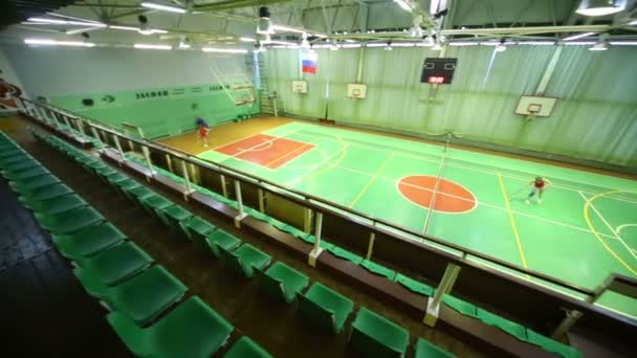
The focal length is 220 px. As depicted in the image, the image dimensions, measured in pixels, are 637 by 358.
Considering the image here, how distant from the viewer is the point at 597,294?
1.90m

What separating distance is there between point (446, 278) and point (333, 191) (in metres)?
5.79

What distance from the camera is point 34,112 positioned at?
9.27 metres

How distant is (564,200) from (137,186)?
41.6ft

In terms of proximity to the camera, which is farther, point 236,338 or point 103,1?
point 103,1

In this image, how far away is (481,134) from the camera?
40.8 feet

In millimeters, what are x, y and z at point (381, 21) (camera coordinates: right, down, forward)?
(3557, -8848, 12594)

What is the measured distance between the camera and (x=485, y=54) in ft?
37.0

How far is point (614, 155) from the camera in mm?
10070

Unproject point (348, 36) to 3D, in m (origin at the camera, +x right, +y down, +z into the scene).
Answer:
(1.23, -5.91, 9.28)

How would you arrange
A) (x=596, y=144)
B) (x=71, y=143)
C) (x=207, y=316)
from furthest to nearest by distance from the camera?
(x=596, y=144) > (x=71, y=143) > (x=207, y=316)

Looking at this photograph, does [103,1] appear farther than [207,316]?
Yes

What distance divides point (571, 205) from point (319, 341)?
399 inches

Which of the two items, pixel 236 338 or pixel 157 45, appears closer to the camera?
pixel 236 338

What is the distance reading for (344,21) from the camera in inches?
537

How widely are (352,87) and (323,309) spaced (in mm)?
14925

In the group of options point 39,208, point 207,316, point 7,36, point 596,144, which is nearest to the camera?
point 207,316

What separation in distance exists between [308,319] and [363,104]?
14.7 meters

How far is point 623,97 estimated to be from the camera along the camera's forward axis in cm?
948

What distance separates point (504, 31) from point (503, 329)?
898 centimetres

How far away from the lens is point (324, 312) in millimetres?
2029

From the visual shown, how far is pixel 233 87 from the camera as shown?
16.6 meters

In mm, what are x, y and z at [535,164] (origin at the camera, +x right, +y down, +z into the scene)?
(10390, -676, 10727)
